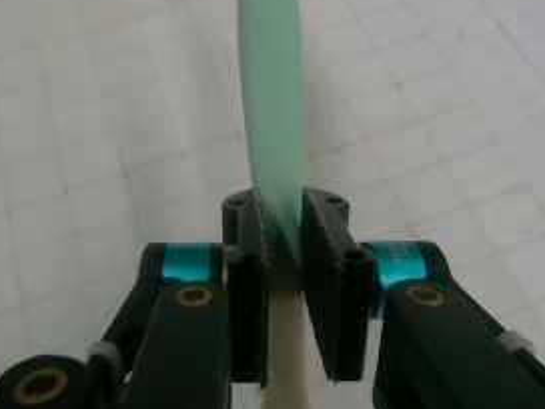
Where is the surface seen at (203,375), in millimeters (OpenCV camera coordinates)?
(-8, 21, 52)

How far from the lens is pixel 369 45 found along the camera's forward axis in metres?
0.195

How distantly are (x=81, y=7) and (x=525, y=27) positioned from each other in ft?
0.670

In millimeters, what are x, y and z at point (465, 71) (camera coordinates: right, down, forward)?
(81, -56, 191)

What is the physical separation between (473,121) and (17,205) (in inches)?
7.29

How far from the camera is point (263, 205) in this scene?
0.308 feet

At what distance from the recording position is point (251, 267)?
72 millimetres

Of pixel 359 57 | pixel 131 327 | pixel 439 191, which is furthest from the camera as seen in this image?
pixel 359 57

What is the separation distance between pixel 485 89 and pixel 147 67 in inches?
5.68

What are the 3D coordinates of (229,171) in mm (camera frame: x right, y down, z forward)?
(-17, -13, 171)

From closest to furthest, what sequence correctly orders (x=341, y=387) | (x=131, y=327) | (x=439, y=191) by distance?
(x=131, y=327) < (x=341, y=387) < (x=439, y=191)

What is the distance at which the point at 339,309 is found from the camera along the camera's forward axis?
73mm

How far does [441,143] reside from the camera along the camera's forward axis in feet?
0.581

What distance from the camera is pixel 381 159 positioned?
0.174m

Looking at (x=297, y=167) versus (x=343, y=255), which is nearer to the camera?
(x=343, y=255)

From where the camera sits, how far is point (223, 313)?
63 millimetres

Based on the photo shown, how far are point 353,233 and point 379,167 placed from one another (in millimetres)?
30

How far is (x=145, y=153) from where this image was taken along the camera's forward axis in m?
0.173

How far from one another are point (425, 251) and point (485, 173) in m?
0.110

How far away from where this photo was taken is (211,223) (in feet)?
0.534

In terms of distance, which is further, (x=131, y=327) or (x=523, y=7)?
(x=523, y=7)

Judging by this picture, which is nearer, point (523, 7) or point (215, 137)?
point (215, 137)

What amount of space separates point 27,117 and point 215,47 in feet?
0.288
